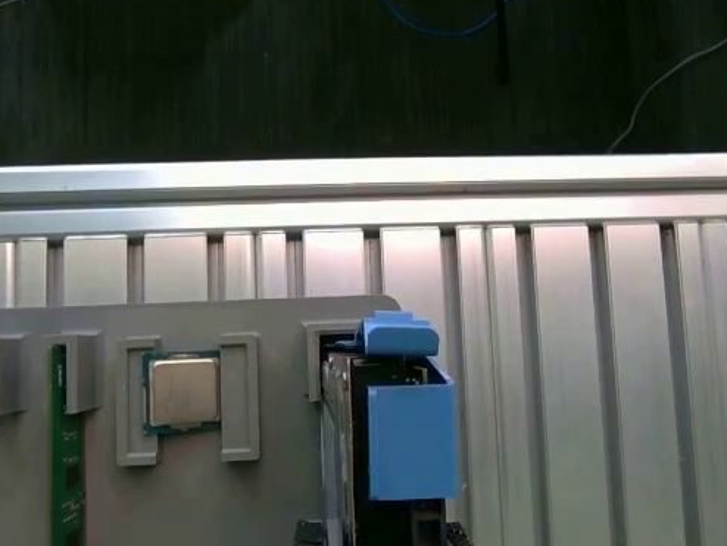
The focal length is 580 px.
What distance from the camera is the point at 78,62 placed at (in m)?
1.121

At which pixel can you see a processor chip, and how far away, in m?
(183, 389), 0.263 m

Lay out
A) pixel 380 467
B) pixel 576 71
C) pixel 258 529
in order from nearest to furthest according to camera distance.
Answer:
1. pixel 380 467
2. pixel 258 529
3. pixel 576 71

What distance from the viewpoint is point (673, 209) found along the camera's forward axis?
0.316 m

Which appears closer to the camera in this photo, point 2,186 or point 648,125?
point 2,186

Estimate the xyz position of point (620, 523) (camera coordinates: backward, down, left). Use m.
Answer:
(-0.294, 0.128, -0.131)

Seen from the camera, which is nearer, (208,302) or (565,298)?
(208,302)

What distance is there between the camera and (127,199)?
0.289 metres

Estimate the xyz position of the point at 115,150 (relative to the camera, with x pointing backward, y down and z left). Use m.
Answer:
(-1.106, -0.234, 0.476)

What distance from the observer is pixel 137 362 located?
10.37 inches

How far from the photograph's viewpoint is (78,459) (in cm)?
25.8

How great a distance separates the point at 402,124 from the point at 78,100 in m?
0.630

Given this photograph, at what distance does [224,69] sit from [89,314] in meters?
0.979

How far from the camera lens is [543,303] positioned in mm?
304

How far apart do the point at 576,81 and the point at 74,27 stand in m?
1.009

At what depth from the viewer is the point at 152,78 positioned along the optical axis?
113.1 cm

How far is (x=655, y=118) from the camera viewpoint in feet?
4.017

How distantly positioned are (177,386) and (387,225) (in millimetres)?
129
